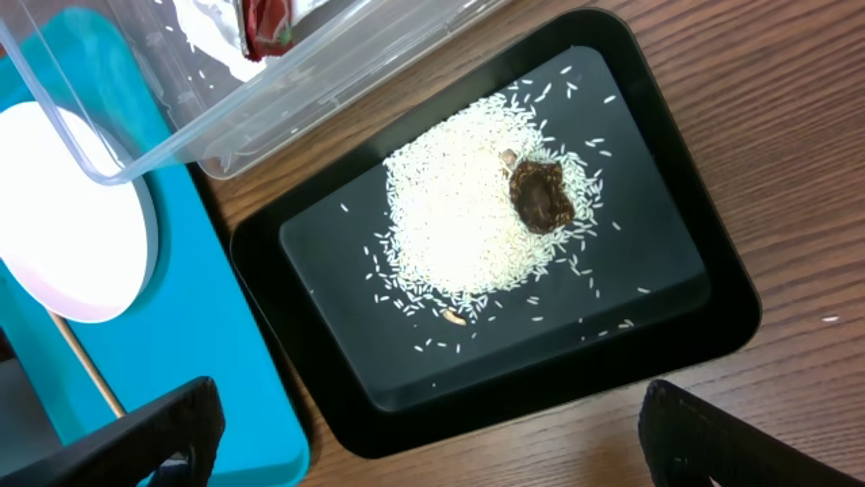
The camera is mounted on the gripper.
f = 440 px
> does the tool need to go right to center on the black tray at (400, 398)
nope
> From the fingertips, how far forward (along the gripper axis) is the black tray in millimeters?
181
